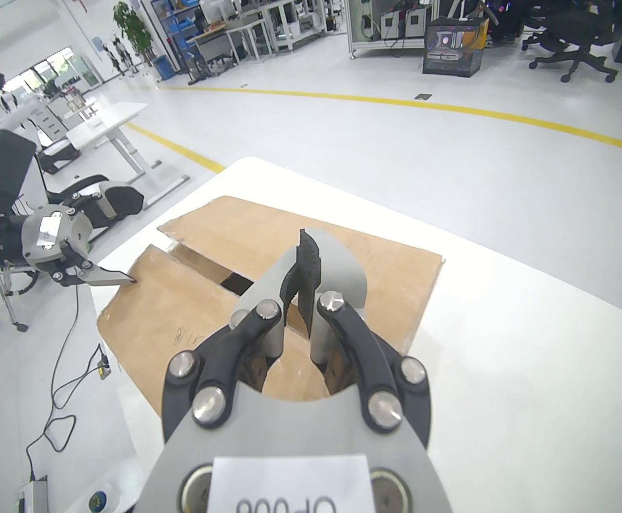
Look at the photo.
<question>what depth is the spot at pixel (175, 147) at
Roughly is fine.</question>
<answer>about 2.6 metres</answer>
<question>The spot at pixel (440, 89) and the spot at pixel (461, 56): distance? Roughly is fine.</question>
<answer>about 0.4 metres</answer>
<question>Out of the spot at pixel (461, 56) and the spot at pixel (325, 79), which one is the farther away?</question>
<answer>the spot at pixel (325, 79)</answer>
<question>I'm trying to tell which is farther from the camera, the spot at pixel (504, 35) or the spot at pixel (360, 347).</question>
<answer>the spot at pixel (504, 35)</answer>
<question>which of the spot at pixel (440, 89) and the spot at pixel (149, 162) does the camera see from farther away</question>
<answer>the spot at pixel (149, 162)</answer>
